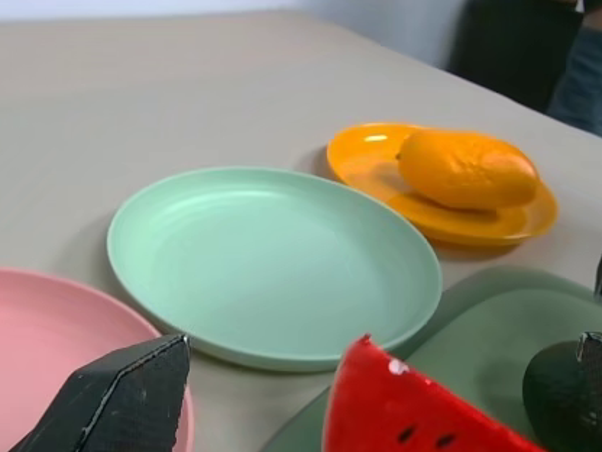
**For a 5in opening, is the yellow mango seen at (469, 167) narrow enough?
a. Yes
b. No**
a

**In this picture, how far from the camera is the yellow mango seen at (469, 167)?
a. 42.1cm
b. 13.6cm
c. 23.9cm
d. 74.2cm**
a

